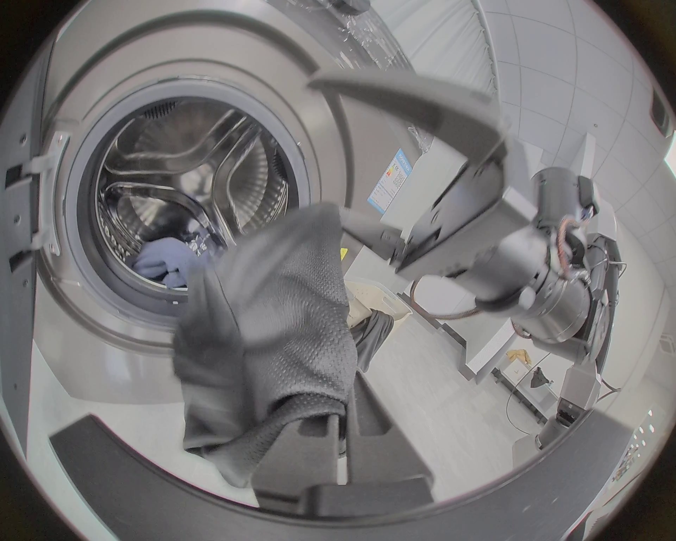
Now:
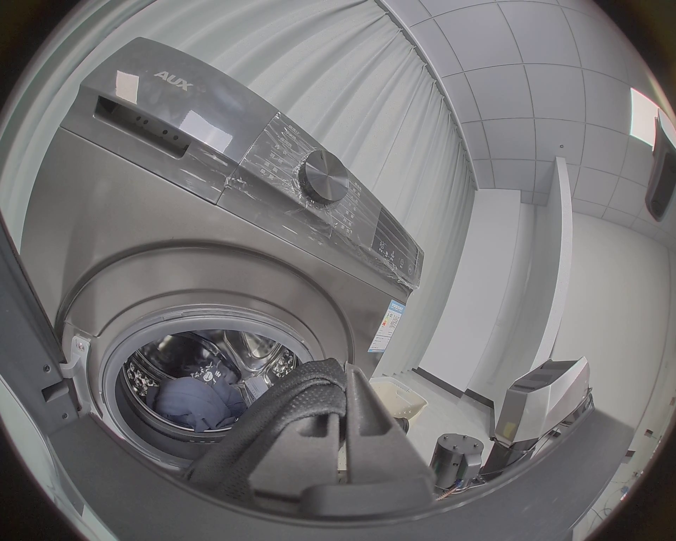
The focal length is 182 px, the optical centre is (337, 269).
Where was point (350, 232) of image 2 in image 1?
[365, 45]
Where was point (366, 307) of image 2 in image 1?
[373, 138]
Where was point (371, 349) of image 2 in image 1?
[371, 199]
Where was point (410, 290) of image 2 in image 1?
[420, 149]
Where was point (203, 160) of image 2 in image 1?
out of view
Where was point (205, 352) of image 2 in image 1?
[193, 224]
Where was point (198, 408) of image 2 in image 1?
[173, 260]
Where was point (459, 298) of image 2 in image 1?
hidden
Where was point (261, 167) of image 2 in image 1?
out of view
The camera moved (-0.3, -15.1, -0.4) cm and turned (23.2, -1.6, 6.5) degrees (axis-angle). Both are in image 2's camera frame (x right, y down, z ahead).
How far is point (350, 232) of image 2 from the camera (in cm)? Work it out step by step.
Same point in image 1: (365, 45)
Lens distortion: too large to triangulate
Depth ~ 22.4 cm
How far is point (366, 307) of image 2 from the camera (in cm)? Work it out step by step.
Same point in image 1: (373, 138)
Lens distortion: too large to triangulate
Depth ~ 28.8 cm
